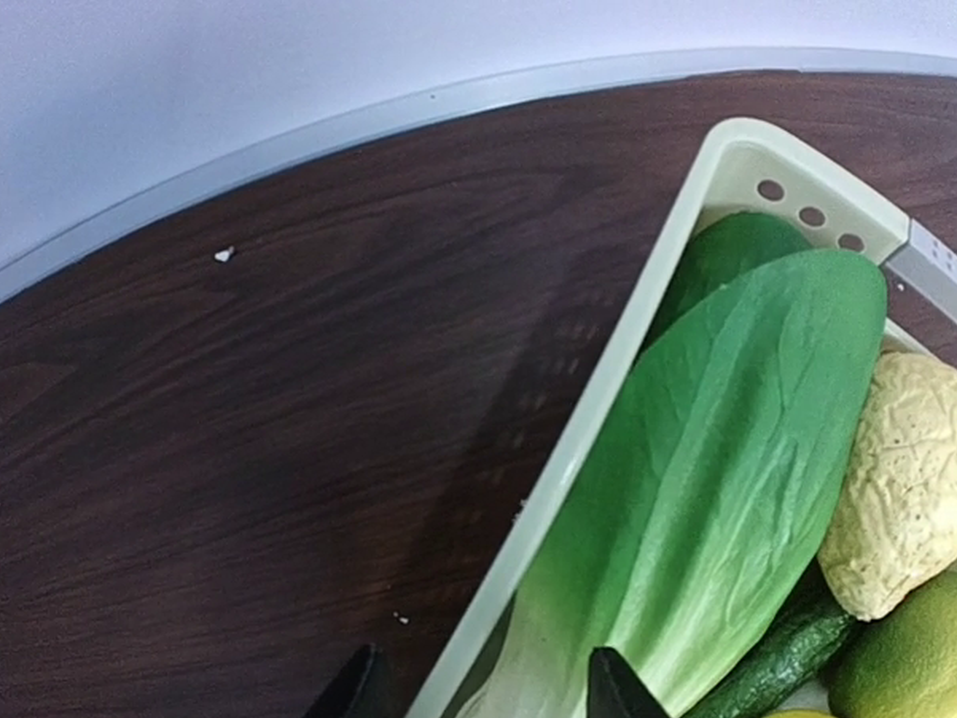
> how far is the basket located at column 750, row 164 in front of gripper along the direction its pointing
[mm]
Around 76mm forward.
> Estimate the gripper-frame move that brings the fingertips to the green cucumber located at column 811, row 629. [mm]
It's 106mm right, 42mm down and 36mm forward.
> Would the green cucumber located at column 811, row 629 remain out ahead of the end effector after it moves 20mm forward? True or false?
true
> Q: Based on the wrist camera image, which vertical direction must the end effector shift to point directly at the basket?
Move the hand up.
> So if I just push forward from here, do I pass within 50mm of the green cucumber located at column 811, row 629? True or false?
false
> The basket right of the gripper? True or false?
true
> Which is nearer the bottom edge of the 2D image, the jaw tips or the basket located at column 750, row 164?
The jaw tips are closer to the bottom edge than the basket located at column 750, row 164.
